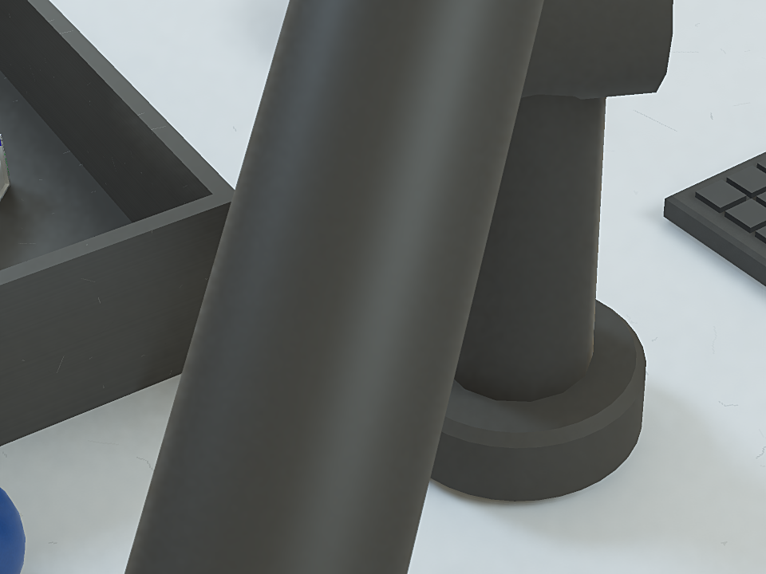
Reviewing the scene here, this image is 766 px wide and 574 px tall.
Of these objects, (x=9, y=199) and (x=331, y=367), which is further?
(x=9, y=199)

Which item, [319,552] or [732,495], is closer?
[319,552]

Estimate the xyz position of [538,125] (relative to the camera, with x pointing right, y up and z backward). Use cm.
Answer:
(5.1, 5.3, -56.7)

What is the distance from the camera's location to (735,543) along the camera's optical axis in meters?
0.629

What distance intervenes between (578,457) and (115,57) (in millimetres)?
405

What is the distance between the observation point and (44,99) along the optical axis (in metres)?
0.855

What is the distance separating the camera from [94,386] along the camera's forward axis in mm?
694

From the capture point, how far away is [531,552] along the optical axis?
62.9 cm

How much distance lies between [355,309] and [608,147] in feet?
1.645

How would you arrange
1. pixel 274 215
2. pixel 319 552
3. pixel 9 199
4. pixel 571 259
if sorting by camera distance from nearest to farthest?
pixel 319 552
pixel 274 215
pixel 571 259
pixel 9 199

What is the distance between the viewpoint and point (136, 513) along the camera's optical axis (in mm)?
652

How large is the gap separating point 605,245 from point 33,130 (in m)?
0.294

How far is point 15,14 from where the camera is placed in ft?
2.778

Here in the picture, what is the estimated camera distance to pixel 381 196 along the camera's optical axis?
36.3 centimetres

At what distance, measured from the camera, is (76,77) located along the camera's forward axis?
0.794 m

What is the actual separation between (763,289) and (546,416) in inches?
6.28

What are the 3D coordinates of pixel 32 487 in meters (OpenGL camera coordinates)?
(-0.135, -0.077, -0.665)

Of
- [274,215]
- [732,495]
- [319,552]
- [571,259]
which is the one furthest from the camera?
[732,495]

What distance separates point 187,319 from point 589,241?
0.179 m

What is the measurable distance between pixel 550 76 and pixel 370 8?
0.596 ft

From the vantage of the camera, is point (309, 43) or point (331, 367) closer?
point (331, 367)

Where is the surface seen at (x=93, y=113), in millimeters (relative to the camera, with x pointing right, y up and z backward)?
(-132, 79, -790)

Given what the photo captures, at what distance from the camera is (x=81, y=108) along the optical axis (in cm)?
80.3
